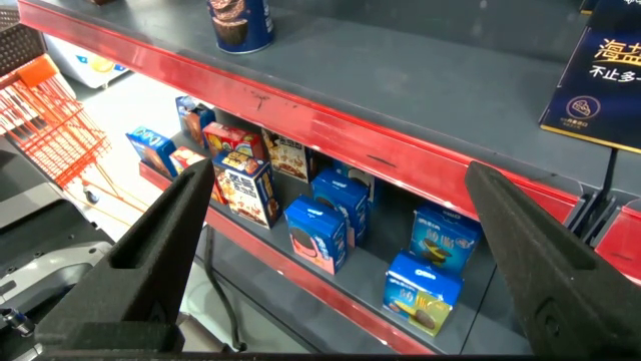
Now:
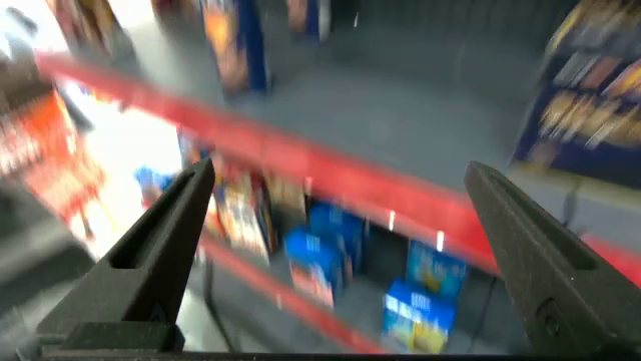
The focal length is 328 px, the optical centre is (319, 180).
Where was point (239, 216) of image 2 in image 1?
[239, 183]
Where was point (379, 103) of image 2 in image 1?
[391, 58]
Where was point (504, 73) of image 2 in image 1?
[532, 27]
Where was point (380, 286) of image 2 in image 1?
[382, 258]
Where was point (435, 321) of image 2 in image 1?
[439, 296]
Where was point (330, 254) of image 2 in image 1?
[332, 226]
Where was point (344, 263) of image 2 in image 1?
[346, 233]
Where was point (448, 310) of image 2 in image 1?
[453, 284]
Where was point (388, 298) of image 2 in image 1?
[390, 274]
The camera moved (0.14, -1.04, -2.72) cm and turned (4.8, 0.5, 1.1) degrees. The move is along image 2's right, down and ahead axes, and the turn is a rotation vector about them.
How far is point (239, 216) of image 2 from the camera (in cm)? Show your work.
In image 1: (239, 183)
Lens distortion: small
With the camera's turn undone = (239, 183) rotated by (-4.8, -0.5, -1.1) degrees = (236, 212)
Disparity in y = 212 - 216 = -4 px, too small to triangulate
Estimated depth ≈ 65.8 cm
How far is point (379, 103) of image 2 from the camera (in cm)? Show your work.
In image 1: (391, 58)
Lens distortion: small
With the camera's turn undone = (391, 58) rotated by (-4.8, -0.5, -1.1) degrees = (384, 87)
Disparity in y = 87 - 103 = -16 px
Pixels from centre = 87 - 180 = -93 px
Depth = (focal length * move down - pixels from centre * move ahead) / disparity = (328 * (-1.04) - (-93) * (-2.72)) / (-16) = (-341.12 - 252.96) / (-16) = -594.08 / (-16) = 37.1 cm
